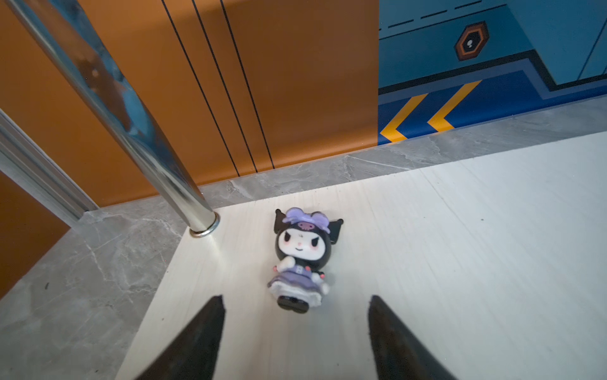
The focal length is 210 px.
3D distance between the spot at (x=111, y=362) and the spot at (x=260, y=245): 18 cm
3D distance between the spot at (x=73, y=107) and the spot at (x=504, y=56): 68 cm
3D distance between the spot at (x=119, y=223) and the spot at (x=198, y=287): 31 cm
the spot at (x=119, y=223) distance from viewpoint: 37 cm
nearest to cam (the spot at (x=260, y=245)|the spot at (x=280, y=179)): the spot at (x=260, y=245)
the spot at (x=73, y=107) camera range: 34 cm
